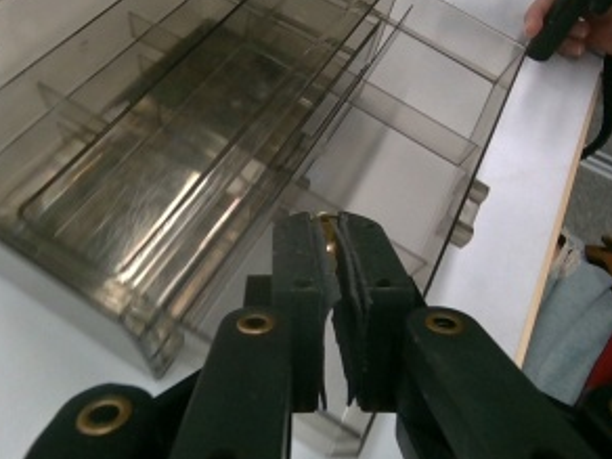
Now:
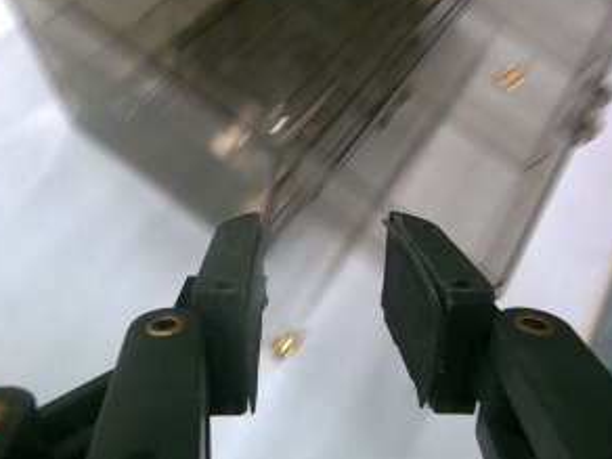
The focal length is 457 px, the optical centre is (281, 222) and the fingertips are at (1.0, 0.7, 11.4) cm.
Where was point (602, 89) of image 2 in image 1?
[472, 190]
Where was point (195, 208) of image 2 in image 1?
[88, 331]
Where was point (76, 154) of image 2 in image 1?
out of view
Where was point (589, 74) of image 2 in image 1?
[465, 171]
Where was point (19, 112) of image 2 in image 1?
out of view
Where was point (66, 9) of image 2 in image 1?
out of view
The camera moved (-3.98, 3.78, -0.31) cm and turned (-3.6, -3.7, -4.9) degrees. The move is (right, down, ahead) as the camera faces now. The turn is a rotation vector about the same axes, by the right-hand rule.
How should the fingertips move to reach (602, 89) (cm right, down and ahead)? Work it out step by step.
Match in image 1: (472, 190)
Lens distortion: small
Corrected for the turn = (472, 190) rotated by (3.6, 3.7, 4.9) degrees = (512, 178)
Parallax in x = 512 − 602 = -90 px
Pixels from centre = 512 − 281 = 231 px
Depth = (focal length × move right − pixels from centre × move ahead) ÷ parallax = (457 × (-3.98) − 231 × (-0.31)) ÷ (-90) = (-1818.86 − (-71.61)) ÷ (-90) = -1747.25 ÷ (-90) = 19.4 cm
Right of the camera ≈ 13.8 cm
Down from the camera ≈ -5.7 cm
Offset = (right, down, depth) − fingertips = (13.8, -5.7, 19.4) − (1.0, 0.7, 11.4) = (12.8, -6.4, 8.0) cm
Would the fingertips close on that exact spot? no
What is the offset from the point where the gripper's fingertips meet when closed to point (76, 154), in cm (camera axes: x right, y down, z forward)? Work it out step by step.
Match in image 1: out of view, so can't triangulate
Depth by eye ≈ 24.6 cm
Right of the camera = (x − centre x) × depth ÷ focal length = (76 − 281) × 24.6 ÷ 457 = -11.0 cm
Down from the camera = (y − centre y) × depth ÷ focal length = (154 − 222) × 24.6 ÷ 457 = -3.7 cm
Offset = (right, down, depth) − fingertips = (-11.0, -3.7, 24.6) − (1.0, 0.7, 11.4) = (-12.0, -4.4, 13.2) cm
Would the fingertips close on that exact spot? no
